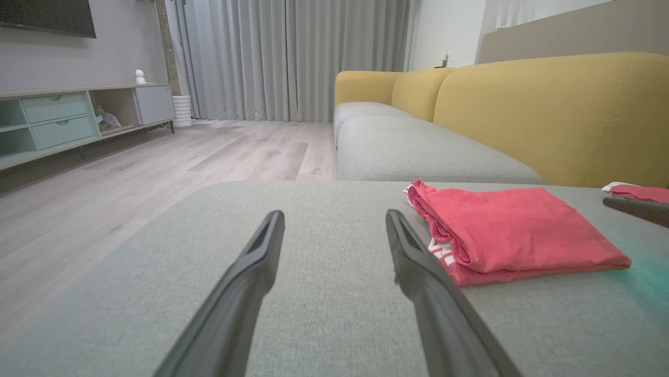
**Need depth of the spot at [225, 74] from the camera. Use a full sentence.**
The estimated depth of the spot at [225, 74] from the camera is 131.1 in.

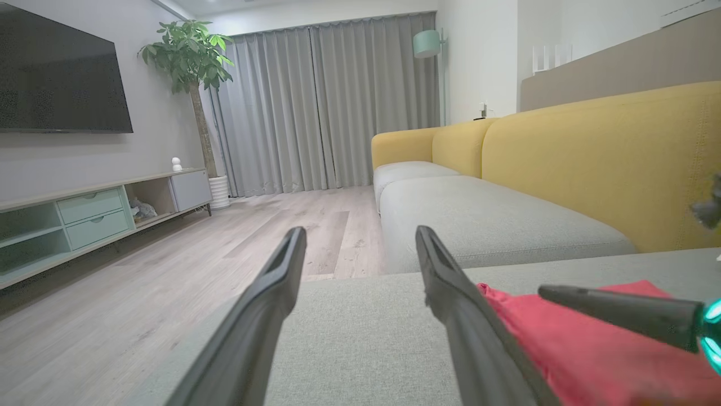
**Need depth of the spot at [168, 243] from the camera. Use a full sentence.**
The estimated depth of the spot at [168, 243] from the camera is 78.8 in.

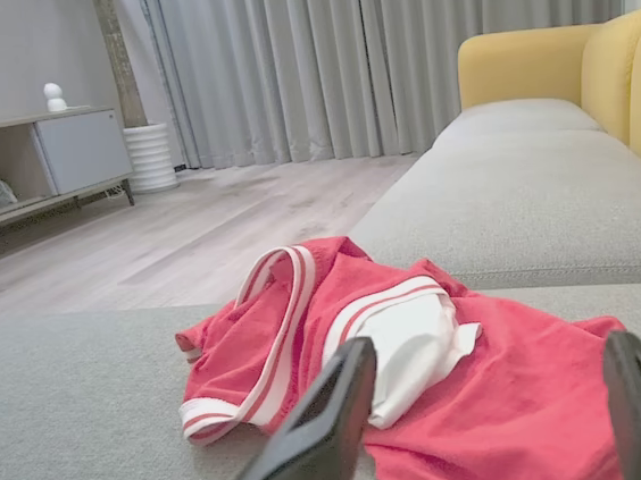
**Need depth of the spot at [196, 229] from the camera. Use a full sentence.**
The estimated depth of the spot at [196, 229] from the camera is 99.9 in.

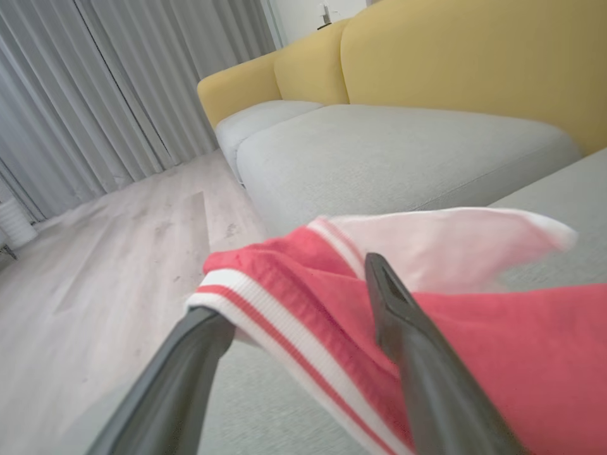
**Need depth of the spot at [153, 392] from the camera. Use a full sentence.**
The estimated depth of the spot at [153, 392] from the camera is 2.3 in.

